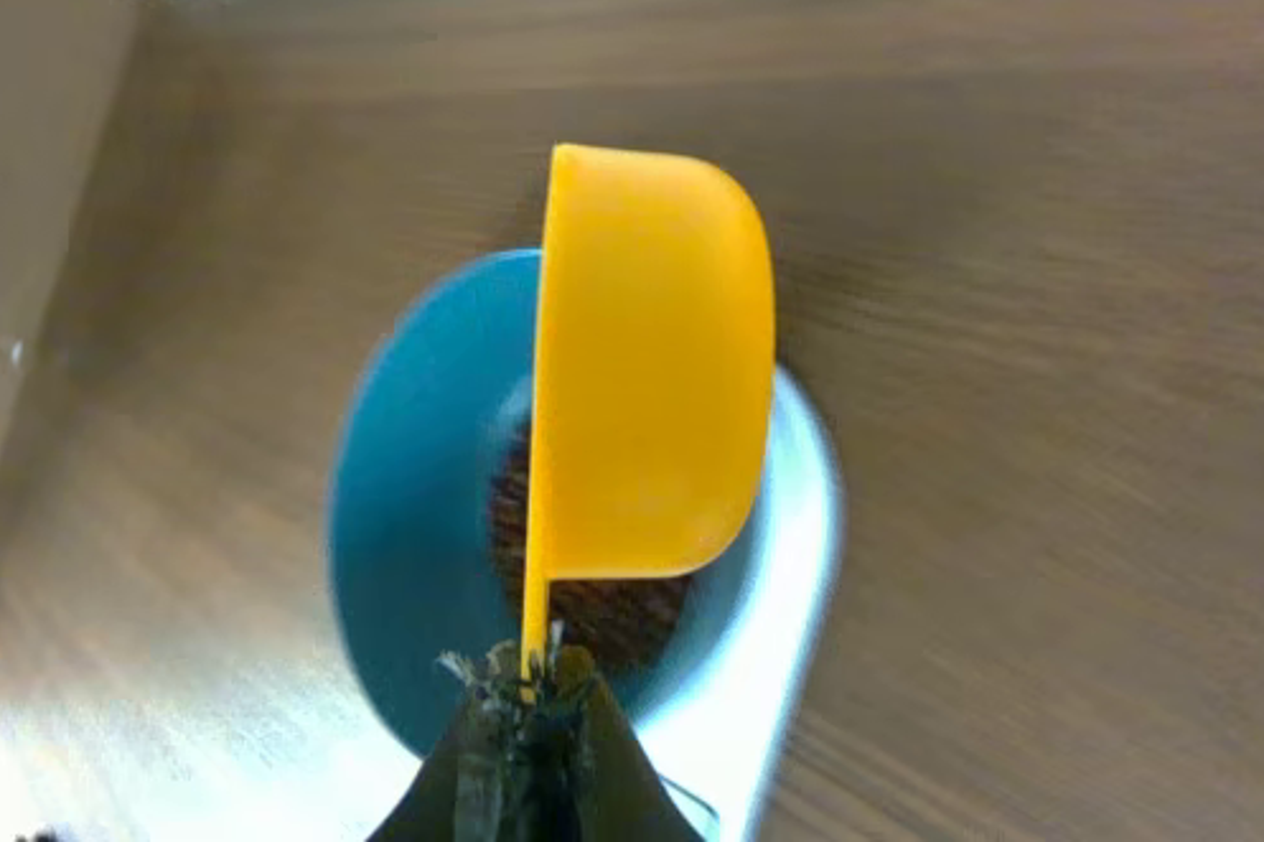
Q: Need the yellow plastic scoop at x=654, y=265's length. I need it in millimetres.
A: About 58 mm.
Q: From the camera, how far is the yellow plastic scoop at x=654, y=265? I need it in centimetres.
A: It's 10.4 cm away.
